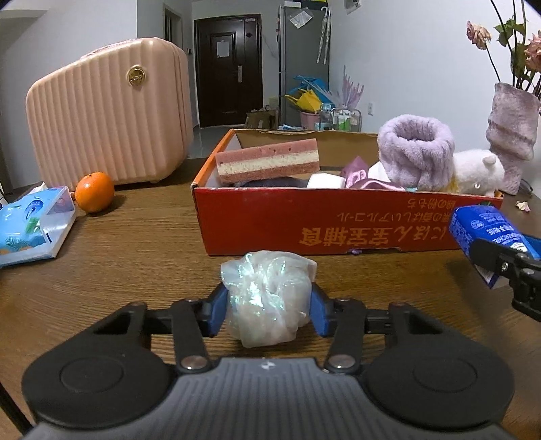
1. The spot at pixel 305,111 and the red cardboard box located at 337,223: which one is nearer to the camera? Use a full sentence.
Of the spot at pixel 305,111 and the red cardboard box located at 337,223, nearest the camera position is the red cardboard box located at 337,223.
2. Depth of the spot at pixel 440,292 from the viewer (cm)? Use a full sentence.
The camera sees the spot at pixel 440,292 at a depth of 18.3cm.
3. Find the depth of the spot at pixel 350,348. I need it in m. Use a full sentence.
The distance from the camera to the spot at pixel 350,348 is 0.067m.
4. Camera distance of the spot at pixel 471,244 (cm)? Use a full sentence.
From the viewpoint of this photo, the spot at pixel 471,244 is 13.9cm away.
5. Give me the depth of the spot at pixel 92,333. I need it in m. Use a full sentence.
In camera coordinates, the spot at pixel 92,333 has a depth of 0.065m.
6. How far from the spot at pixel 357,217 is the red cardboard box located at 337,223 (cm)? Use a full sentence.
The estimated distance from the spot at pixel 357,217 to the red cardboard box located at 337,223 is 1.8cm.
